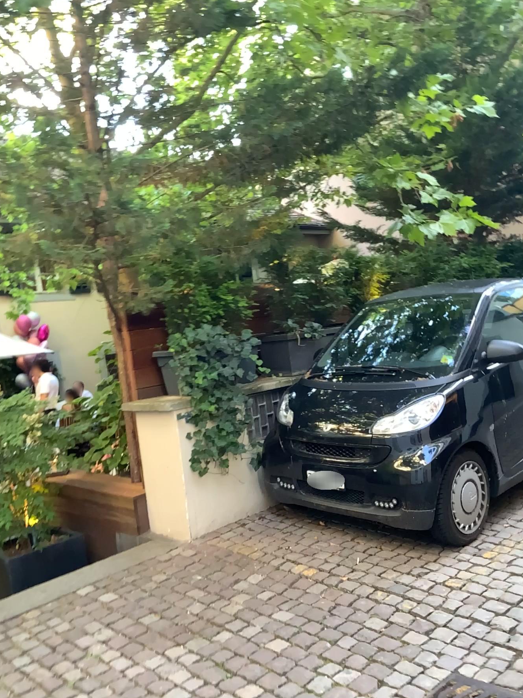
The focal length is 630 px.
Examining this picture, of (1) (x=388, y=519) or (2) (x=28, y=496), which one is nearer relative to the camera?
(1) (x=388, y=519)

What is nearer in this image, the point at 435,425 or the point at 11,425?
the point at 435,425

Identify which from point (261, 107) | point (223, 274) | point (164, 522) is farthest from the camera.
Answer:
point (223, 274)

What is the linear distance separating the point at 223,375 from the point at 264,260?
0.99 m

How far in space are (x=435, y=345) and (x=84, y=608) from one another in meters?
2.68

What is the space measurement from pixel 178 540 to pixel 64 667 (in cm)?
147

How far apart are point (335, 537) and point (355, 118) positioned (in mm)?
2839

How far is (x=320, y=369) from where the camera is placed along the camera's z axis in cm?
463

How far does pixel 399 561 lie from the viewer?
351 centimetres

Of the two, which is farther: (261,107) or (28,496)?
(28,496)

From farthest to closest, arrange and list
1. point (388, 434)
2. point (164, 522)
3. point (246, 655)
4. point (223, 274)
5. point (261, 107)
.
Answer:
point (223, 274) → point (164, 522) → point (261, 107) → point (388, 434) → point (246, 655)

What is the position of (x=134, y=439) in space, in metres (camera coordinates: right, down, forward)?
(-0.92, 0.66, 4.61)

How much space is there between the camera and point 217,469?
172 inches

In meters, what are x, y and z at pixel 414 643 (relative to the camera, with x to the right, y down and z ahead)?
(0.65, 1.25, 2.70)

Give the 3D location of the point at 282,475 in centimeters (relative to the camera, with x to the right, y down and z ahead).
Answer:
(14, 87, 434)

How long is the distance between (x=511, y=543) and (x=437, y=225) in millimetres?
2219

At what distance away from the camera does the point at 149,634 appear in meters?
3.00

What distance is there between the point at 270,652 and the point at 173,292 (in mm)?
2489

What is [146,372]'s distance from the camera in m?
4.71

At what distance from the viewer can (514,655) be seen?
254cm

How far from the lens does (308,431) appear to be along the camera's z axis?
4011 millimetres

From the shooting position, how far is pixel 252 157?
435cm

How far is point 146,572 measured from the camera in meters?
3.72
